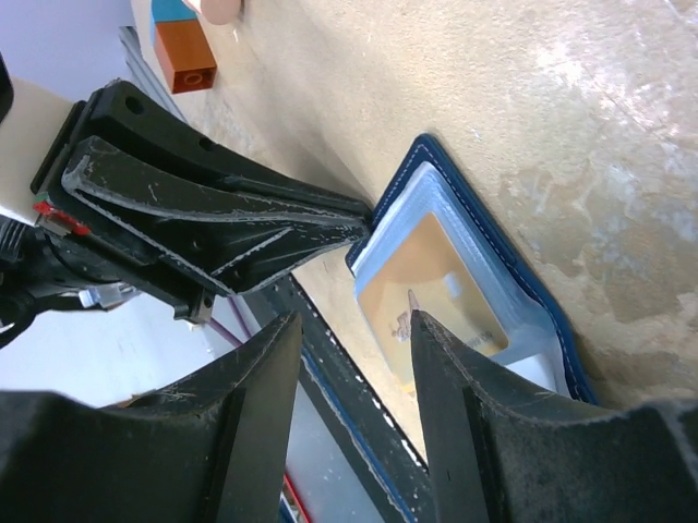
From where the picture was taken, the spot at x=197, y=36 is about 309 mm away.
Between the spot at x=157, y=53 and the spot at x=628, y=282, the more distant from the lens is the spot at x=157, y=53.
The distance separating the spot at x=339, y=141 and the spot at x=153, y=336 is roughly 2706 mm.
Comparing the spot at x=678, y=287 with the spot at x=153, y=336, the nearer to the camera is the spot at x=678, y=287.
